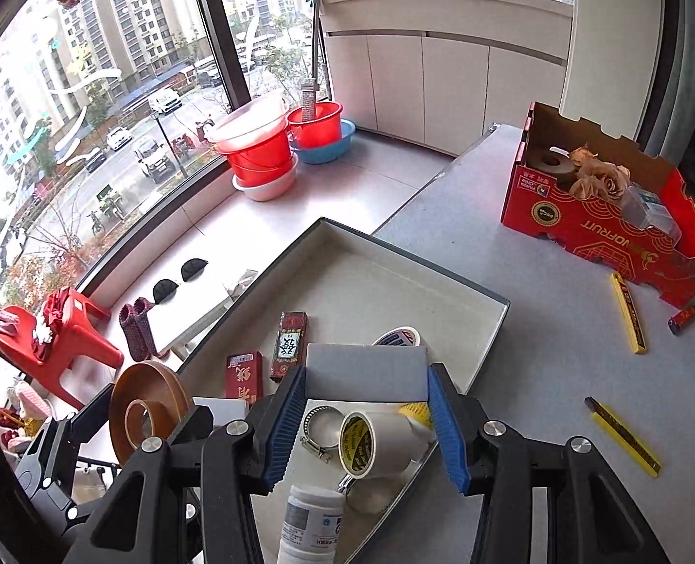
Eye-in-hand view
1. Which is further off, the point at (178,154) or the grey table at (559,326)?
That's the point at (178,154).
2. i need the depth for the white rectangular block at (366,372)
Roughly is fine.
About 0.12m from the camera.
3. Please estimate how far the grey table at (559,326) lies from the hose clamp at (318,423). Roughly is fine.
roughly 0.24m
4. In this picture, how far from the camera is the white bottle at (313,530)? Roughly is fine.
Its depth is about 0.14m.
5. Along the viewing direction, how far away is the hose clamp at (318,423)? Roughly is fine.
0.22m, roughly.
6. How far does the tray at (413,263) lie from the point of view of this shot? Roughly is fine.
I'd estimate 0.27m.
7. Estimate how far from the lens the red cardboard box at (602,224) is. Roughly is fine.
Its depth is about 0.22m.
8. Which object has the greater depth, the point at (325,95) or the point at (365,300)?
The point at (325,95), by depth.
